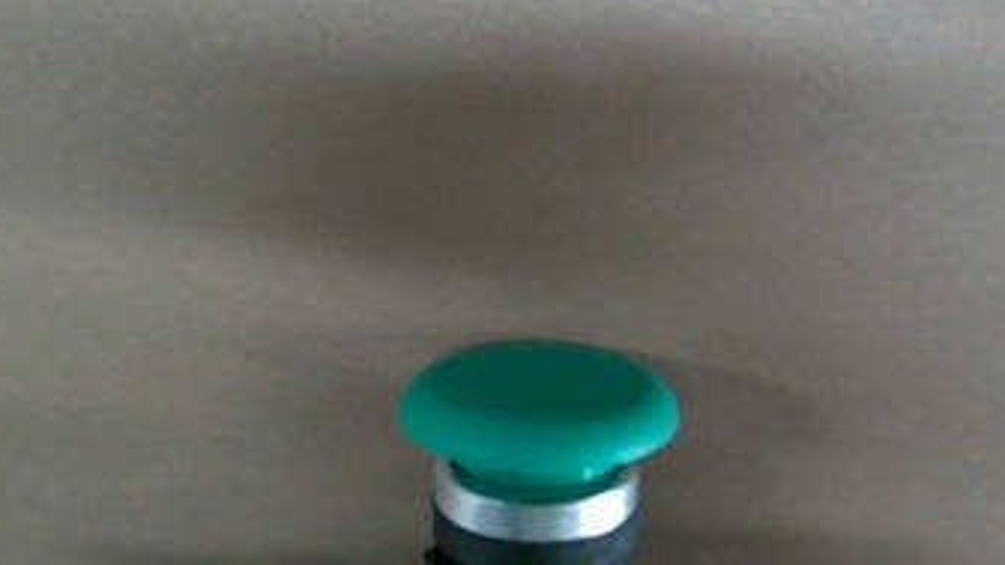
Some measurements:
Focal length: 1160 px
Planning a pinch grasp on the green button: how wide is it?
about 3.8 centimetres
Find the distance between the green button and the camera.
about 15.9 centimetres
